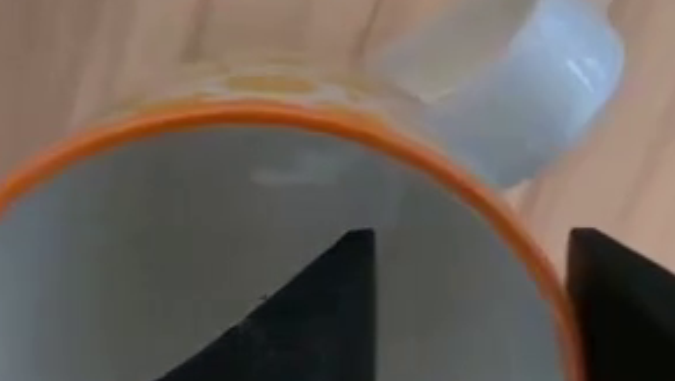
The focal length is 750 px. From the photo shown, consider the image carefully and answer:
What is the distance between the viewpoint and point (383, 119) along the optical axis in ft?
0.30

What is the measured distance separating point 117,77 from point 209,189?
0.10 meters

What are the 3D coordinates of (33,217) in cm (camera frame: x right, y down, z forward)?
(-3.8, 0.3, 9.9)

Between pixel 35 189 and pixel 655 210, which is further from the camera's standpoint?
pixel 655 210

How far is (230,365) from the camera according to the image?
0.223 feet

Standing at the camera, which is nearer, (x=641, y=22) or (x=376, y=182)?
(x=376, y=182)

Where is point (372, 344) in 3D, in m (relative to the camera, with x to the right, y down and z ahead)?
(0.005, 0.019, 0.095)

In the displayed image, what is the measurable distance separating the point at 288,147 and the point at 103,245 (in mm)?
28

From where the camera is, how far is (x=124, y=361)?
0.11 metres

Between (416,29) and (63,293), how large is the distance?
0.11 metres

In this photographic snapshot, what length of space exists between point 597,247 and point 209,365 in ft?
0.17

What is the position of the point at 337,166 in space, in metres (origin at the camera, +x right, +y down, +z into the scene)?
(0.000, -0.003, 0.102)

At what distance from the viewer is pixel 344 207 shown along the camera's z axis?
10.4 cm

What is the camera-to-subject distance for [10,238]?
0.322 ft

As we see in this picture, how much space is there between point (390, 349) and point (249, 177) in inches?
1.20

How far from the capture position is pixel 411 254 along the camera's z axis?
10.2 centimetres

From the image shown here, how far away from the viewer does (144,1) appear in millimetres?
184

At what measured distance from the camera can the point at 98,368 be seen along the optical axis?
109 mm

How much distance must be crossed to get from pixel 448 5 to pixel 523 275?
0.11 m

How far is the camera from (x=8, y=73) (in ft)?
0.62
